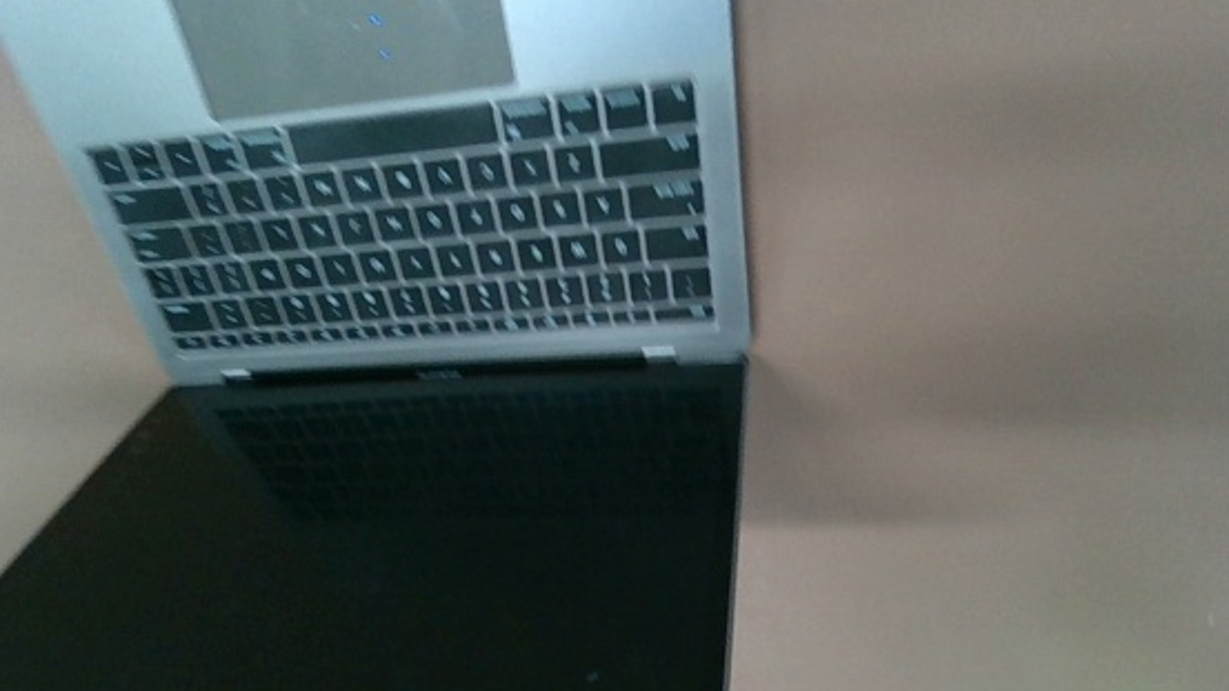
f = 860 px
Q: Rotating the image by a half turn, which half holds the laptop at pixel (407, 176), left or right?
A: Right.
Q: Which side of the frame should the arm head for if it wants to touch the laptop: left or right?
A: Left.
